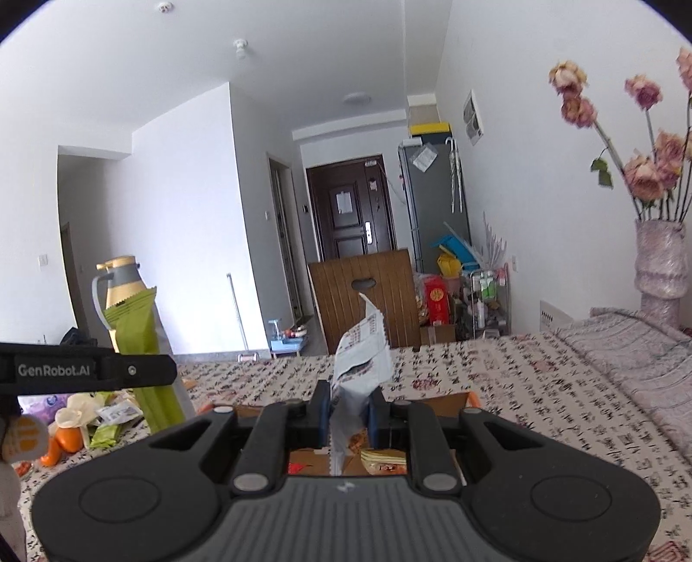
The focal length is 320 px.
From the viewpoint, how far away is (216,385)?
0.62 m

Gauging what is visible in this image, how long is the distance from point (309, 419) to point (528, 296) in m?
1.75

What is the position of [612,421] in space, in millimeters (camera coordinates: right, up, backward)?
(332, -136, -283)

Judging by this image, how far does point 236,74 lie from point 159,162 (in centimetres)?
117.4

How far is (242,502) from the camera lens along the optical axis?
49 mm

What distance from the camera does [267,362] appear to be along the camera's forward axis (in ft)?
2.35

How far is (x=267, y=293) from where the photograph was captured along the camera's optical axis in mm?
3091

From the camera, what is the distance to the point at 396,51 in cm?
222.3

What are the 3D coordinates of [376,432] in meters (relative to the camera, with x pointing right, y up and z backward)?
(0.009, -0.035, -0.089)

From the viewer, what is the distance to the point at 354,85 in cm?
295.5

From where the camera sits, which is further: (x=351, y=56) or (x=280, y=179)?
(x=280, y=179)

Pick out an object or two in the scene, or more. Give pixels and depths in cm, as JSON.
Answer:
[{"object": "white packet", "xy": [361, 359], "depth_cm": 12.1}]

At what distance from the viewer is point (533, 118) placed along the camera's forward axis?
3.339 ft

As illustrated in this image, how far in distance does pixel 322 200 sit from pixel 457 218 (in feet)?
8.14

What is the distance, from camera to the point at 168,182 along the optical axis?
8.724 ft

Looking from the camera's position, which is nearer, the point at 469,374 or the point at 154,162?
the point at 469,374

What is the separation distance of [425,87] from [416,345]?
312.2cm

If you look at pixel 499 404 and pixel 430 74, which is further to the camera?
pixel 430 74
